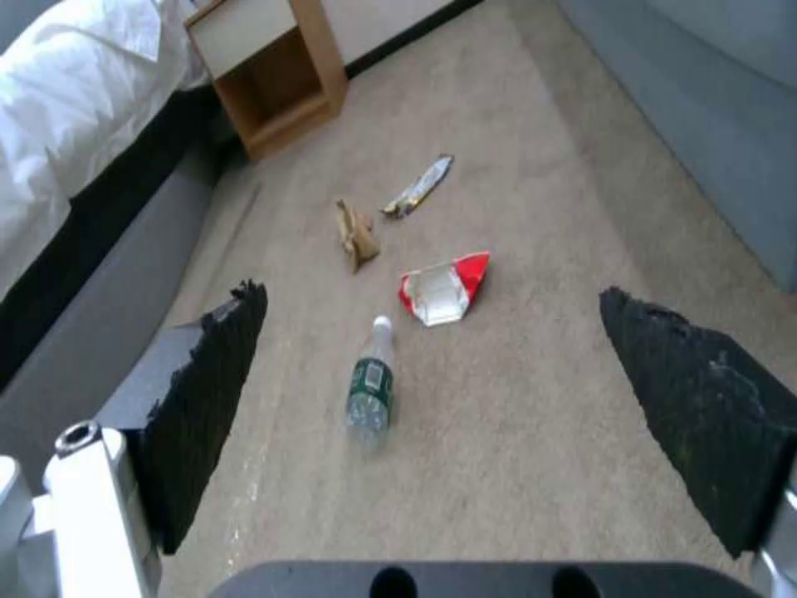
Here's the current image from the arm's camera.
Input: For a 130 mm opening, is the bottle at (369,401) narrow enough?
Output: Yes.
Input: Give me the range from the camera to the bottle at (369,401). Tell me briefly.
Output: The distance between the lens and the bottle at (369,401) is 21.7 in.
